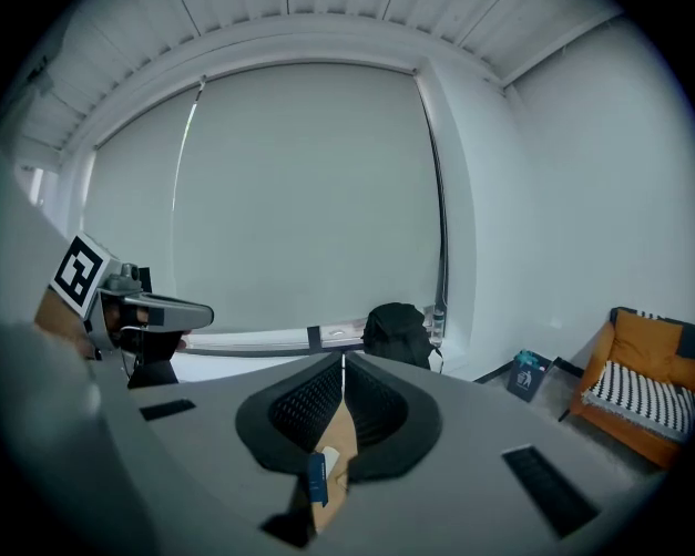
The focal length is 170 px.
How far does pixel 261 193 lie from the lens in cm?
76.9

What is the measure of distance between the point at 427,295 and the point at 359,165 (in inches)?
36.17

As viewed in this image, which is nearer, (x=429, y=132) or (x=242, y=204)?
(x=242, y=204)

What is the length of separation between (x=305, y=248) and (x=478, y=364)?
133.6cm

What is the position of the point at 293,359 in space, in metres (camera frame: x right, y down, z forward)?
(-0.340, 0.511, 0.962)

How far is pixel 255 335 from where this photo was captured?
100.8 centimetres

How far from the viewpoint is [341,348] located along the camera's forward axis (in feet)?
3.37

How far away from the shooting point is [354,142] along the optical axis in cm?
81.6

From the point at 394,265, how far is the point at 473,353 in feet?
2.54

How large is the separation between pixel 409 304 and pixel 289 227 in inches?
31.91

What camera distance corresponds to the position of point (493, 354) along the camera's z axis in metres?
0.90

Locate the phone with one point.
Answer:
(316,480)

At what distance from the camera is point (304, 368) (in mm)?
87

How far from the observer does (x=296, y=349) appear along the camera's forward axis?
98.8 centimetres

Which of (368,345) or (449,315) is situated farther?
(449,315)

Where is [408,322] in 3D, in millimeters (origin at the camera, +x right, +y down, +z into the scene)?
(333, 245, 869)

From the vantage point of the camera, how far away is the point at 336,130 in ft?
2.57
